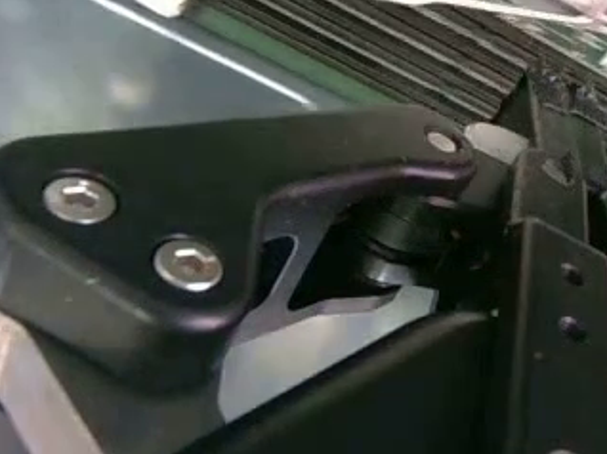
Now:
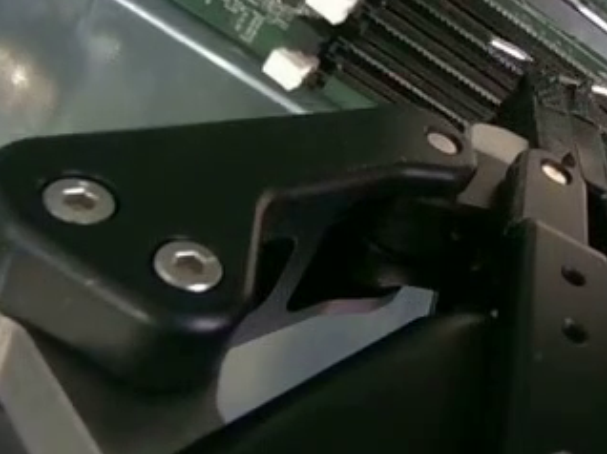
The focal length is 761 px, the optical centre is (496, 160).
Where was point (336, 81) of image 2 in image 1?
[214, 11]
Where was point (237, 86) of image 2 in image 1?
[126, 25]
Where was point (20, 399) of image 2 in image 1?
on the gripper
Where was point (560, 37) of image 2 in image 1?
out of view
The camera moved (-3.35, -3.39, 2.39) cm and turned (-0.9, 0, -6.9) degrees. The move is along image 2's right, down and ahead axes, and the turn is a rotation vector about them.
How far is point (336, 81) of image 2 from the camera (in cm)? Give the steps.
Same point in image 1: (214, 11)
Lens distortion: small
With the camera's turn undone = (214, 11) rotated by (0.9, 0, 6.9) degrees = (234, -34)
Shift in y = -34 - 81 = -115 px
Pixels from centre = -34 - 160 = -194 px
Depth = (focal length · move down - pixels from centre · move ahead) / shift = (761 · (-3.39) - (-194) · 2.39) / (-115) = (-2579.79 - (-463.66)) / (-115) = -2116.13 / (-115) = 18.4 cm
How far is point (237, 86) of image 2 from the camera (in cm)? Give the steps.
Same point in image 1: (126, 25)
Lens distortion: small
With the camera's turn undone = (126, 25) rotated by (0.9, 0, 6.9) degrees = (144, -31)
Shift in y = -31 - 86 = -117 px
Pixels from centre = -31 - 160 = -191 px
Depth = (focal length · move down - pixels from centre · move ahead) / shift = (761 · (-3.39) - (-191) · 2.39) / (-117) = (-2579.79 - (-456.49)) / (-117) = -2123.3 / (-117) = 18.1 cm
